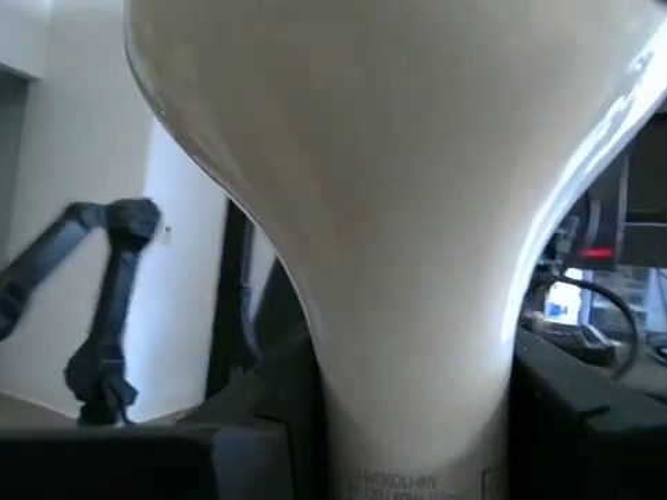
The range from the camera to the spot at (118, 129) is 271 centimetres.
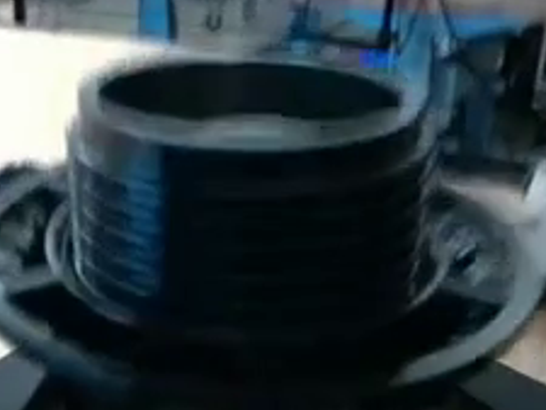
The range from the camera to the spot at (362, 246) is 7 centimetres.
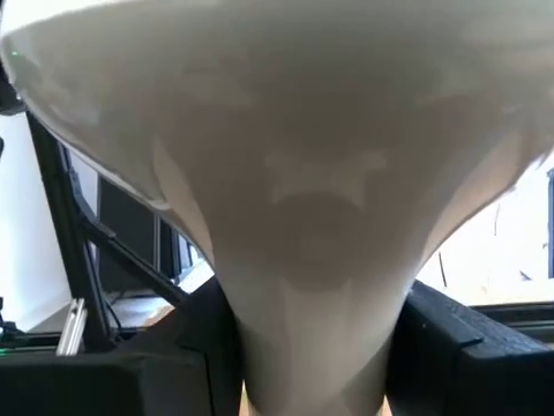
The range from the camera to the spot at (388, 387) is 8 centimetres.
